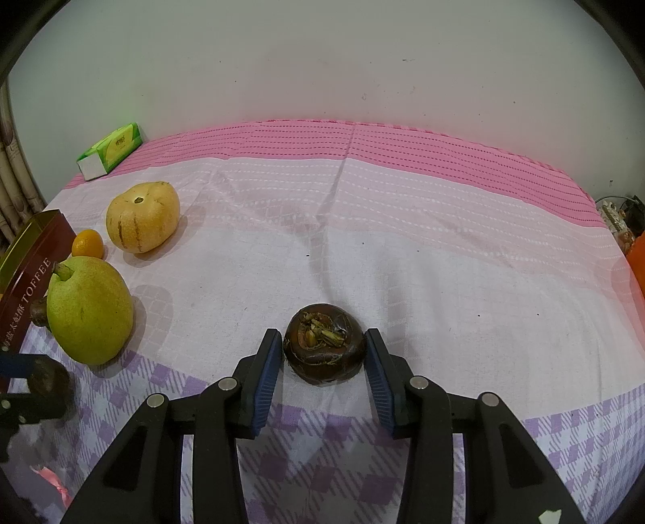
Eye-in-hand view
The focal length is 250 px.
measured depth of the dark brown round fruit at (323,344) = 10 cm
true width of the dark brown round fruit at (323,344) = 4 cm
